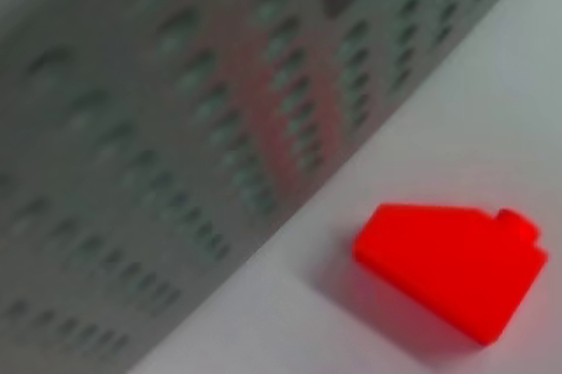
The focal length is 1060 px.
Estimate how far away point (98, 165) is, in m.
0.103
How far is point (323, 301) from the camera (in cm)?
20.7
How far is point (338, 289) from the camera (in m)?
0.208
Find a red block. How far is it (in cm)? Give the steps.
Pixel: (468, 263)
Opposite edges: (387, 205), (524, 295)
Size in pixels = √((524 − 387)² + (295 − 205)²) = 164 px
True size ≈ 3.0 cm
Distance = focal length × true size / size in pixels = 1060 × 3.0 / 164 = 19.4 cm
